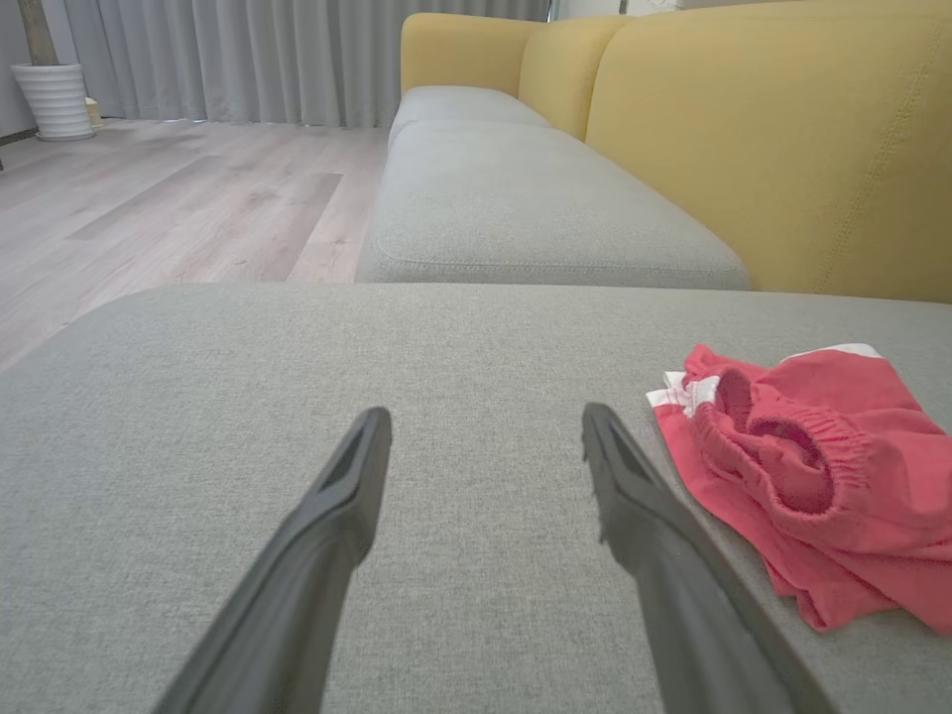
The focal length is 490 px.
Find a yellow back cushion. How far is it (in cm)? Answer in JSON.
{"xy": [852, 127], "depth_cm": 57.7}
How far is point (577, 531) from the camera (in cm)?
23.2
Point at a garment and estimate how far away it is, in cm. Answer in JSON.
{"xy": [887, 527], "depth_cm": 19.2}
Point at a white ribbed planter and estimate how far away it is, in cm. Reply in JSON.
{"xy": [54, 90], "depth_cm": 243.6}
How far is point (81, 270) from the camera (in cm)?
126.7
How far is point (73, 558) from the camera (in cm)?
20.8
